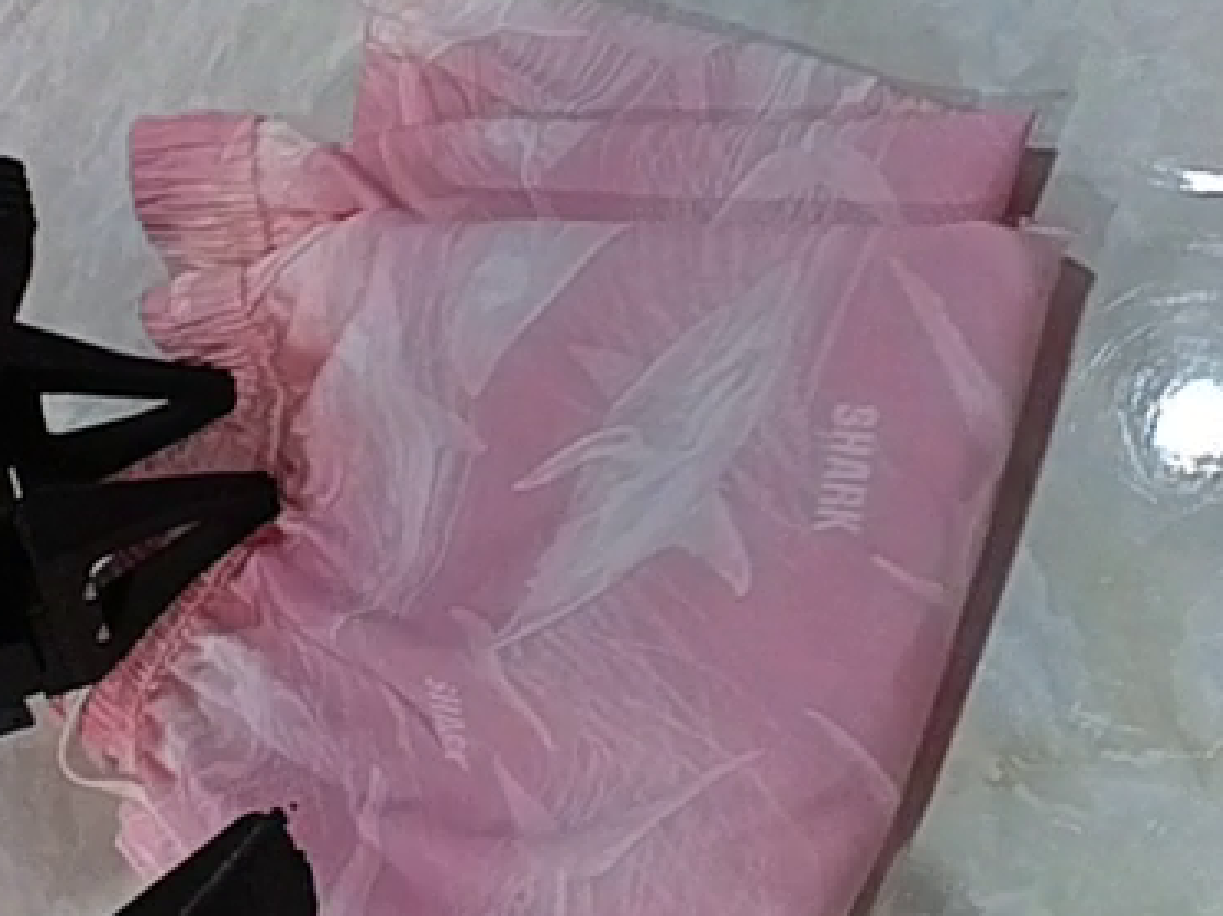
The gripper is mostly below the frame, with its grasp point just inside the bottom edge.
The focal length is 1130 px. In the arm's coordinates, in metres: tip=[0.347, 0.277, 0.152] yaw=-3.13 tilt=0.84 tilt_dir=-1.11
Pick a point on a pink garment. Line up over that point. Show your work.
Pink garment: at (575, 657)
Where the gripper would land: (1077, 740)
Error right in the picture ≈ -0.101 m
Error up in the picture ≈ 0.020 m
Picture right, in the arm's axes = (cos(yaw), sin(yaw)) = (cos(-3.13), sin(-3.13)) = (-1.000, -0.012)
Picture up, in the arm's axes = (-sin(yaw), cos(yaw)) = (0.012, -1.000)
Move = error right × picture right + error up × picture up = -0.101 × (-1.000, -0.012) + 0.020 × (0.012, -1.000) = (0.101, -0.019) m
New position = tip + move = (0.347, 0.277) + (0.101, -0.019) = (0.448, 0.258) m
Distance to move = √(0.101² + (-0.019)²) = 0.103 m
Lined up before the move (within 0.02 m)? 0.103 ≥ 0.02, so no
